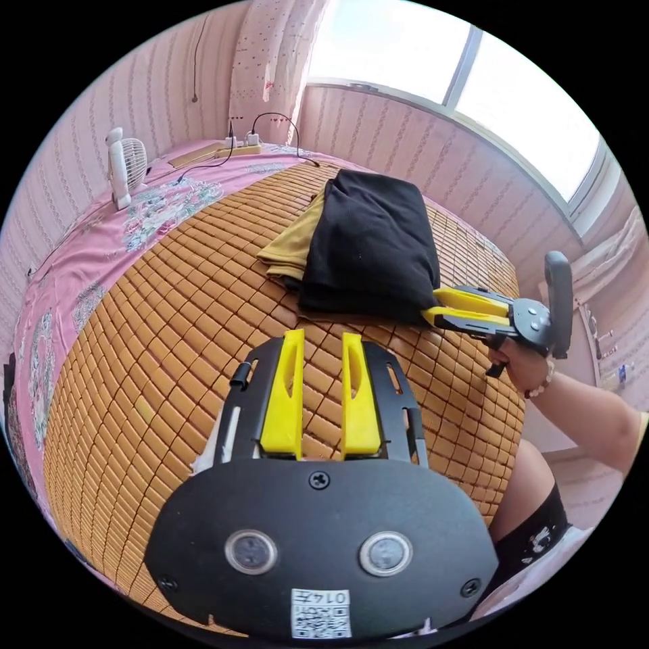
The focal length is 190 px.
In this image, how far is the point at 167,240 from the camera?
0.30 m

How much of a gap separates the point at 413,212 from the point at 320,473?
448 millimetres

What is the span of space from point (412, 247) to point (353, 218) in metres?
0.11

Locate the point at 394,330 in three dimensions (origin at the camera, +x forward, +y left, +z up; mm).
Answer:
(288, -108, 3)

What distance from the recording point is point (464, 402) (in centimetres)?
25.4

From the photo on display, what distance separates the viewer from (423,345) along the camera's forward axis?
285 millimetres

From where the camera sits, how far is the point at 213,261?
29.3 centimetres

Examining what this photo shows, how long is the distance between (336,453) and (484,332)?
23.7cm

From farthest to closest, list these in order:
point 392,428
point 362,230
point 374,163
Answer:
point 374,163, point 362,230, point 392,428

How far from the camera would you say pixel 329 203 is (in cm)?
29.0

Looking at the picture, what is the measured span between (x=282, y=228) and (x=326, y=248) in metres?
0.15

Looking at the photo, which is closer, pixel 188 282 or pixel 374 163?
pixel 188 282

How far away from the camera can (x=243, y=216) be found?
355 millimetres

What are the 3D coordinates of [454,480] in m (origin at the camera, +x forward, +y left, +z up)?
(0.198, -0.199, -0.228)

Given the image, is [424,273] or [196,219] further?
[196,219]

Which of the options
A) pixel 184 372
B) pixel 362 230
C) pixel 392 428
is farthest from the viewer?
pixel 362 230

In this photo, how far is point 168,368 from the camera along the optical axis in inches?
8.19

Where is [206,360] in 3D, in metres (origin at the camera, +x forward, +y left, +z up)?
(0.225, 0.159, -0.038)

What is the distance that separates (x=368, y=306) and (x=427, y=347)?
12.0cm

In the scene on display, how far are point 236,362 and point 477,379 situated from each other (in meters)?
0.40

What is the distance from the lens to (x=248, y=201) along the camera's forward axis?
38.4cm

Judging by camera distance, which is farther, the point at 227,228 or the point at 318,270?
the point at 227,228

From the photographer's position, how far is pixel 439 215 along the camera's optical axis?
1.697 feet
